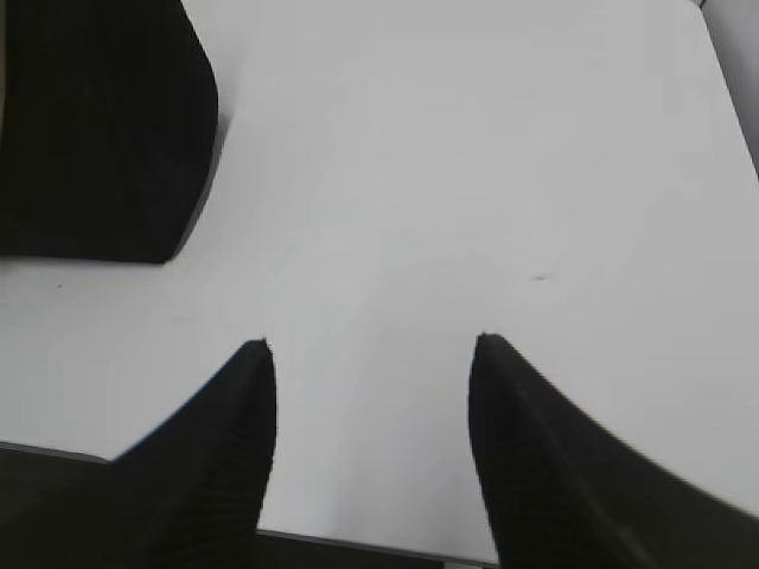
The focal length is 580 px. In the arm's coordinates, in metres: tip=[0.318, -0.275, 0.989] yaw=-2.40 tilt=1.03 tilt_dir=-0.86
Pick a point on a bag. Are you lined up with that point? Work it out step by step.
Bag: at (101, 132)
Where the gripper would land if it went straight down: (355, 549)
Gap right in the picture ≈ -0.139 m
Gap up in the picture ≈ 0.192 m
Picture right, in the arm's axes = (cos(yaw), sin(yaw)) = (cos(-2.40), sin(-2.40)) = (-0.737, -0.675)
Picture up, in the arm's axes = (-sin(yaw), cos(yaw)) = (0.675, -0.737)
Move = gap right × picture right + gap up × picture up = -0.139 × (-0.737, -0.675) + 0.192 × (0.675, -0.737) = (0.232, -0.048) m
New position = tip + move = (0.318, -0.275) + (0.232, -0.048) = (0.550, -0.323) m
Length of the move = √(0.232² + (-0.048)²) = 0.237 m
Lined up (within 0.02 m)? 0.237 ≥ 0.02, so no
